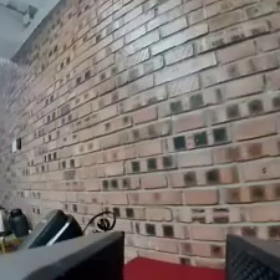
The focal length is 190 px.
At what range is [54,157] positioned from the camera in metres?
1.106

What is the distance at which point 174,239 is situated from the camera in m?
0.588

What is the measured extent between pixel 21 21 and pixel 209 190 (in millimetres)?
2426

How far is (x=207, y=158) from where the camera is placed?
0.533 meters

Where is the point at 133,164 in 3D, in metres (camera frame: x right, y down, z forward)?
(-0.025, 0.094, 0.711)

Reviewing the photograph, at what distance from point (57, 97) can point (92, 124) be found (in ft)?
1.339

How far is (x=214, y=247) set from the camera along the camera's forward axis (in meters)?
0.499

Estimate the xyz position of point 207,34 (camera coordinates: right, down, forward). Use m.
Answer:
(0.209, -0.351, 0.546)

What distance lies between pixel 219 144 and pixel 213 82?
0.627ft

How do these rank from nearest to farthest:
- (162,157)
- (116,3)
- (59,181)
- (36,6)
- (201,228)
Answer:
1. (201,228)
2. (162,157)
3. (116,3)
4. (59,181)
5. (36,6)

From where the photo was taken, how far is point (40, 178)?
4.051ft

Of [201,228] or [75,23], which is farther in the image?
[75,23]

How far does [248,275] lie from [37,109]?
1485 millimetres

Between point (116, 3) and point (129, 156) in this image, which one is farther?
point (116, 3)

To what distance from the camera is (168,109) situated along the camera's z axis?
2.045 feet

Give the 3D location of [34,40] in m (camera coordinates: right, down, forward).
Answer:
(-0.969, -0.882, 1.522)

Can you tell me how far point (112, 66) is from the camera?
813 millimetres

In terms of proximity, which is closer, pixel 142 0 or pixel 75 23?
pixel 142 0

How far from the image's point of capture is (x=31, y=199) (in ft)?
4.448

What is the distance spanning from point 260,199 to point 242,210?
0.063 metres

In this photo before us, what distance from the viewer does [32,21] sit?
5.391 ft

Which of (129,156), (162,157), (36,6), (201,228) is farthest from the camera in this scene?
(36,6)

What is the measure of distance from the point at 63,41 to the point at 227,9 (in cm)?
103.3
